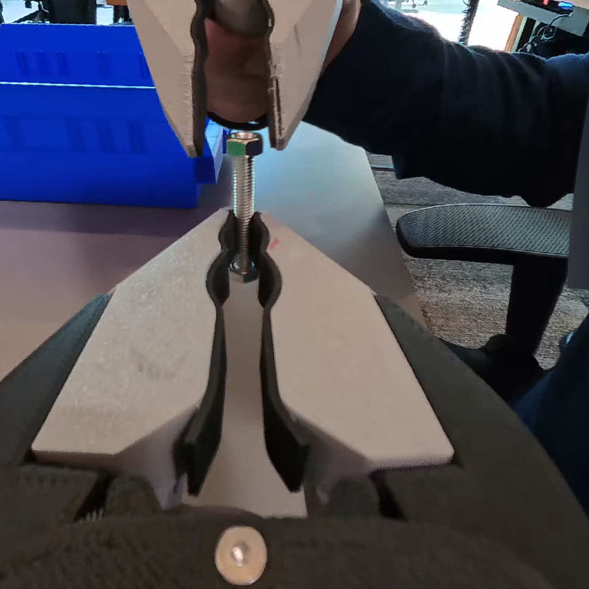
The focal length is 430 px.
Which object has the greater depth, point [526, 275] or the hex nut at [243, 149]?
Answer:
It would be point [526, 275].
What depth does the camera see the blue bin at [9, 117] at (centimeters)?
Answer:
Roughly 27.9 centimeters from the viewpoint.
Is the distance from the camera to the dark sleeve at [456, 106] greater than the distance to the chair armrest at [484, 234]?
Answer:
No.
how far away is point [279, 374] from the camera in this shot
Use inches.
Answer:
I'd estimate 3.1 inches.
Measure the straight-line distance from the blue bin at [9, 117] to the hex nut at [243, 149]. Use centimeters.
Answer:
I'd say 27.2 centimeters.
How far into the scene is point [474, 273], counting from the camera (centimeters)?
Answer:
Somewhere near 156.7 centimeters.
